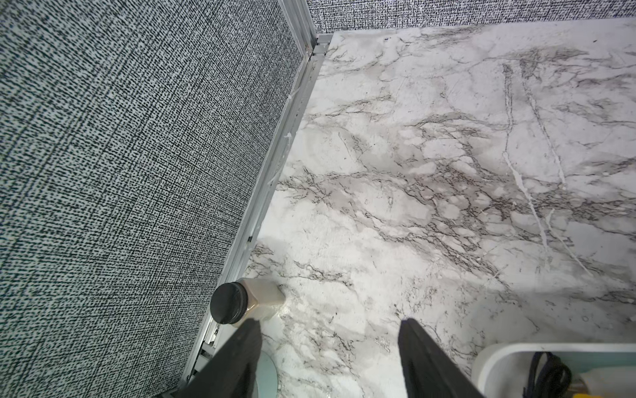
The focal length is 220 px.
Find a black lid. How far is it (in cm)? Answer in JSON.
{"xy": [228, 303], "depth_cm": 24.8}
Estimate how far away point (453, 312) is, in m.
0.28
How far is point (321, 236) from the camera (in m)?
0.35
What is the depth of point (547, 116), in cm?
31.5
